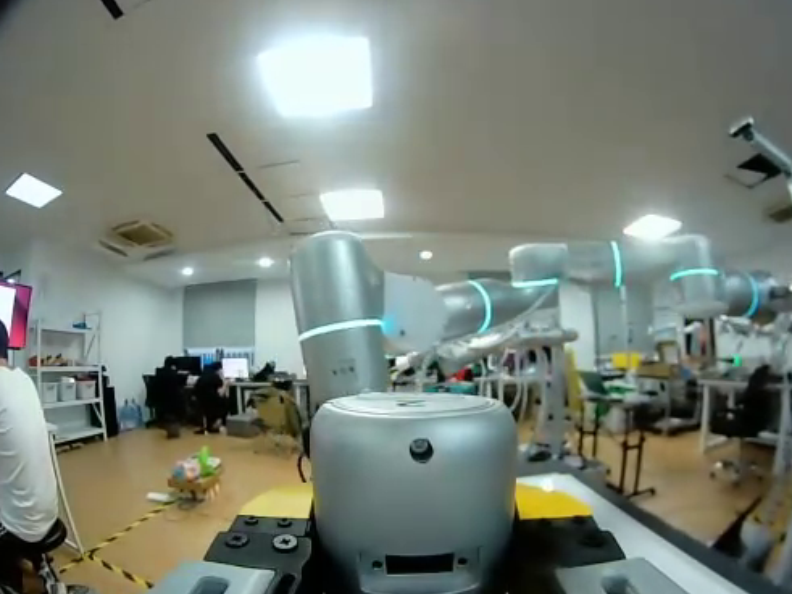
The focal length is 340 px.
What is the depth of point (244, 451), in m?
3.472
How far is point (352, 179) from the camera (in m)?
2.779
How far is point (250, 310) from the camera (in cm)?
503.5
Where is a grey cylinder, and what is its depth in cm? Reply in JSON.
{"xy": [336, 280], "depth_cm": 35.8}
